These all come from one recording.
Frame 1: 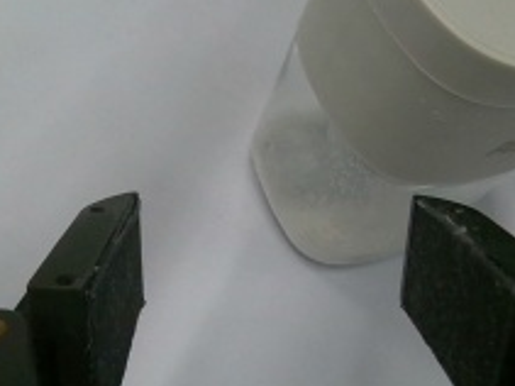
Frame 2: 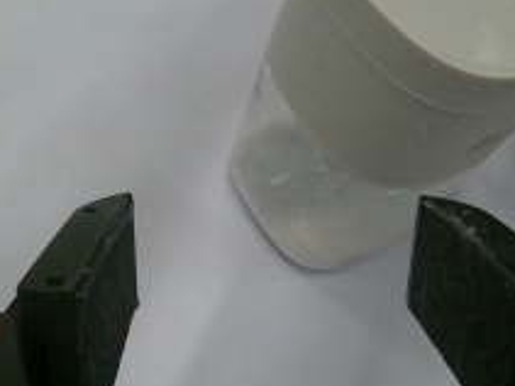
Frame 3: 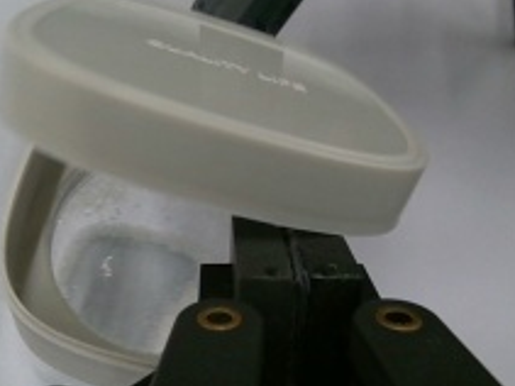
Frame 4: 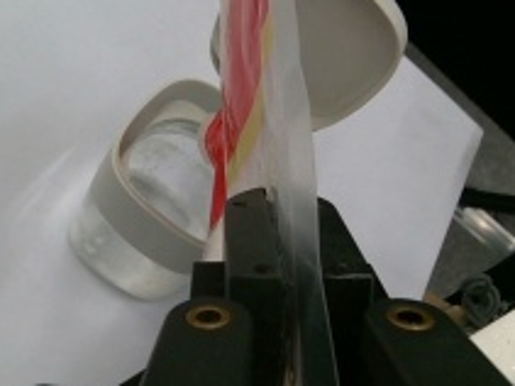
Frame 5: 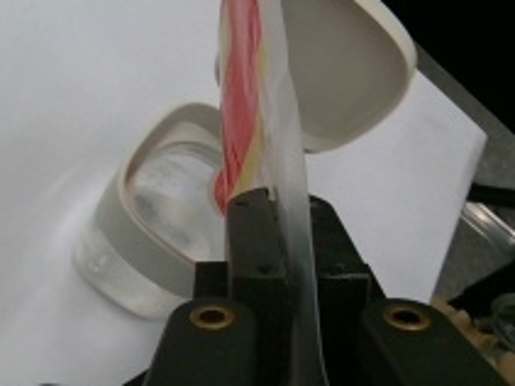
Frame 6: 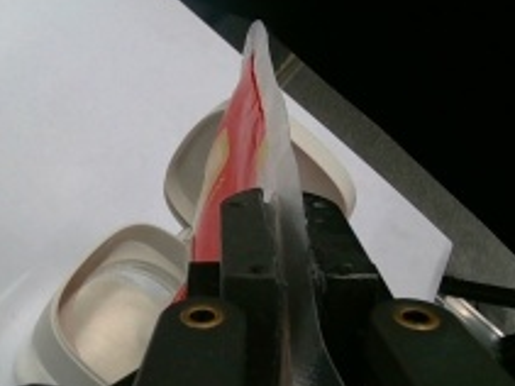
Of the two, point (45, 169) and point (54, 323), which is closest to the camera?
Point (54, 323)
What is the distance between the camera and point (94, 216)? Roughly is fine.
338 millimeters
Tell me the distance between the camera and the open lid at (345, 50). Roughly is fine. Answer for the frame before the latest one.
214 millimeters
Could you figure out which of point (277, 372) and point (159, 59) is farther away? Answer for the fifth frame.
Point (159, 59)
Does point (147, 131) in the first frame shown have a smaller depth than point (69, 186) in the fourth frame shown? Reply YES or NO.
YES
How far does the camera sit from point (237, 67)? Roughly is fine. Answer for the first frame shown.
249 millimeters
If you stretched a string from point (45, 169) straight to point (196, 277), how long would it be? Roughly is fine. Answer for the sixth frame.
274 millimeters
